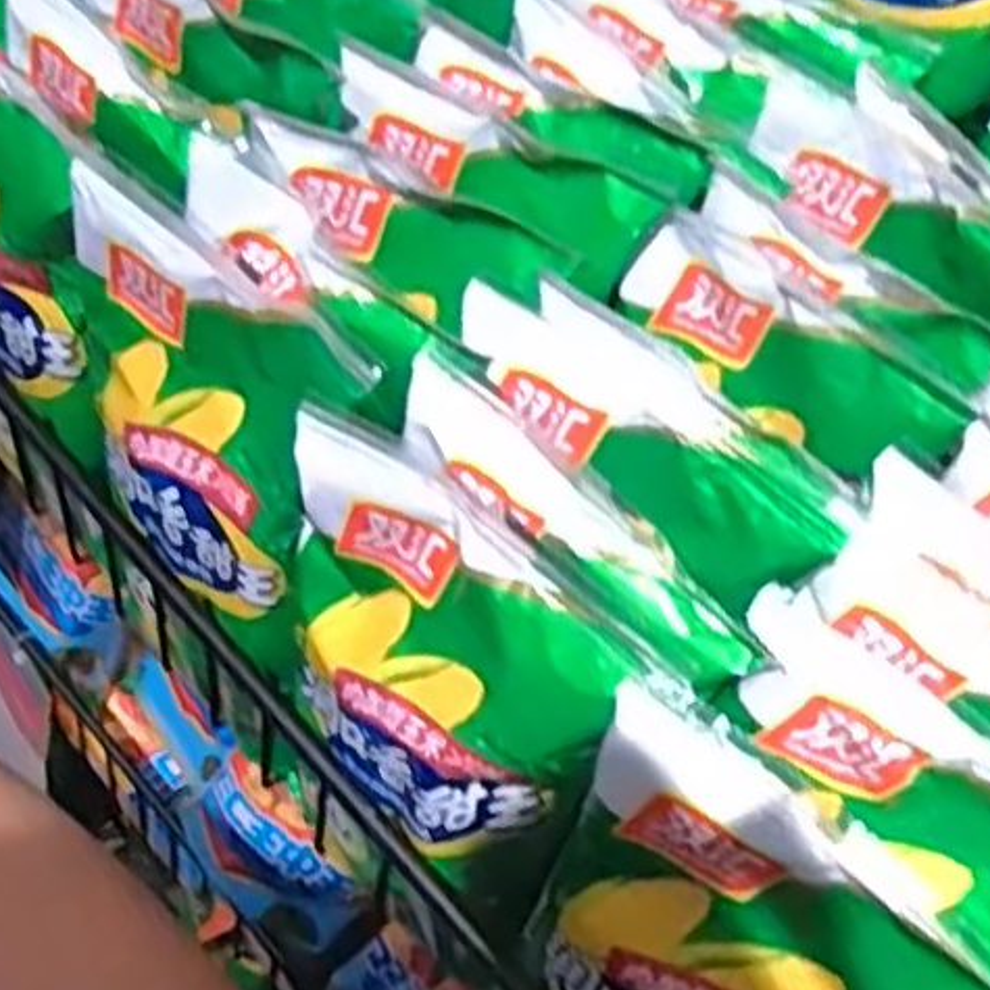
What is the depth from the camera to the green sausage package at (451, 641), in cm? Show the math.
Opposite edges: (310, 412), (508, 934)
Real span across the line of sight ≈ 14.4 cm
Span in the image = √((508 - 310)² + (934 - 412)²) = 558 px
Focal length ≈ 1280 px
Distance = focal length · real span / span in the image = 1280 · 14.4 / 558 = 33.0 cm
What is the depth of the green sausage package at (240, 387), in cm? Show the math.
Opposite edges: (80, 159), (285, 680)
Real span across the line of sight ≈ 15.8 cm
Span in the image = √((285 - 80)² + (680 - 159)²) = 560 px
Distance = focal length · real span / span in the image = 1280 · 15.8 / 560 = 36.1 cm
